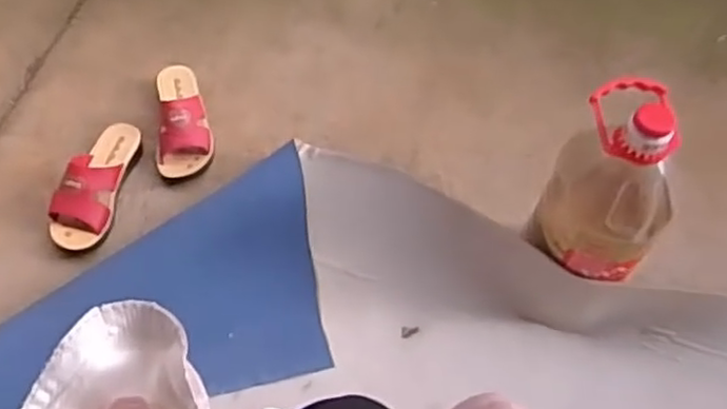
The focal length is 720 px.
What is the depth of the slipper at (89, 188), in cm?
109.6
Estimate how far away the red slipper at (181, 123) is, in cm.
117.1
